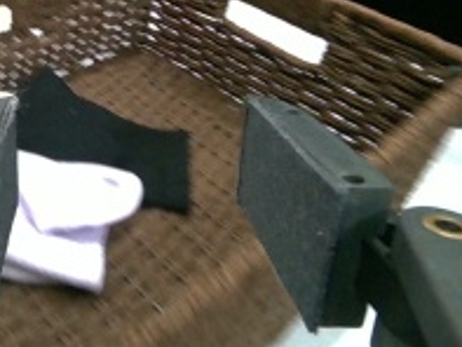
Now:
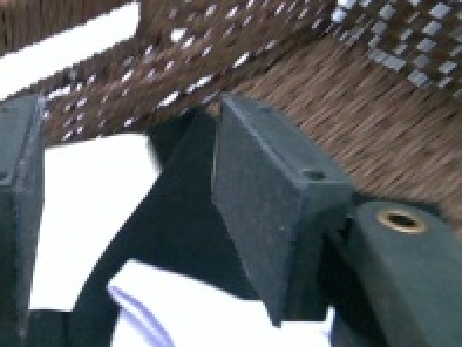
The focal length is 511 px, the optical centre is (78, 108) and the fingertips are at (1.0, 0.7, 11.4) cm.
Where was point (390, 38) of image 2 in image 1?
[177, 50]
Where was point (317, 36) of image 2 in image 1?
[141, 51]
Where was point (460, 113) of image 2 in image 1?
[218, 92]
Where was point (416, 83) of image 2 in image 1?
[197, 77]
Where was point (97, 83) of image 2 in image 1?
out of view
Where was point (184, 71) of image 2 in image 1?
[43, 59]
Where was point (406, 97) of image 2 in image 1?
[188, 85]
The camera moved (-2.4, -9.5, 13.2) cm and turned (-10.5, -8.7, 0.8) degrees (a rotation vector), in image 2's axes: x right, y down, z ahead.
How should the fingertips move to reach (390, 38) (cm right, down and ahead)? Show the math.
Same point in image 1: (177, 50)
Lens distortion: small
Corrected for the turn = (177, 50) rotated by (10.5, 8.7, -0.8) degrees = (265, -55)
Disparity in x = 265 - 390 = -125 px
Pixels from centre = 265 - 78 = 187 px
Depth = (focal length × move right - pixels from centre × move ahead) / disparity = (511 × (-2.4) - 187 × 13.2) / (-125) = (-1226.4 - 2468.4) / (-125) = -3694.8 / (-125) = 29.6 cm
Right of the camera ≈ 18.3 cm
Down from the camera ≈ -4.1 cm
From the fingertips = (right, down, depth) - fingertips = (18.3, -4.1, 29.6) - (1.0, 0.7, 11.4) = (17.3, -4.8, 18.2) cm
Between the fingers? no
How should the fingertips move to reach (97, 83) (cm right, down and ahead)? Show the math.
Same point in image 1: out of view, so can't triangulate
Depth by eye ≈ 23.7 cm
Right of the camera = (x - centre x) × depth / focal length = (97 - 78) × 23.7 / 511 = 0.9 cm
Down from the camera = (y - centre y) × depth / focal length = (83 - 108) × 23.7 / 511 = -1.2 cm
From the fingertips = (right, down, depth) - fingertips = (0.9, -1.2, 23.7) - (1.0, 0.7, 11.4) = (-0.1, -1.9, 12.3) cm
Between the fingers? no
